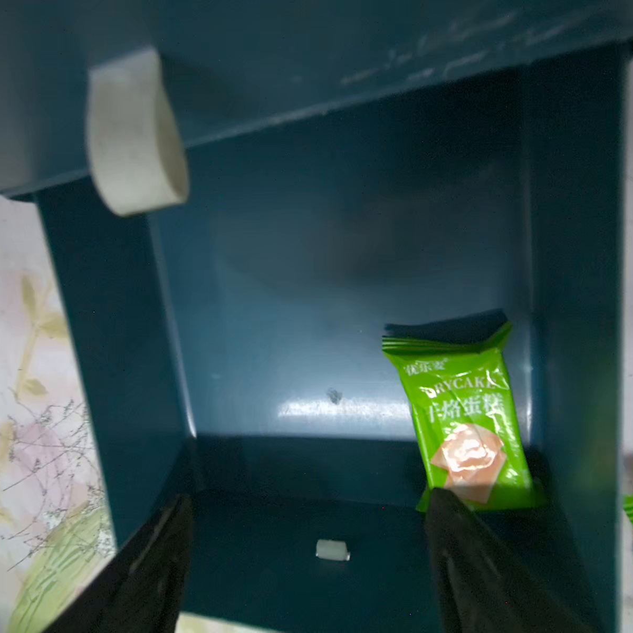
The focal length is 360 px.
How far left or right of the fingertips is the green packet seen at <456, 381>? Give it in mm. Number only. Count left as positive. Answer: -60
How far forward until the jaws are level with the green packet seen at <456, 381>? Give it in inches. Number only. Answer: 2.1
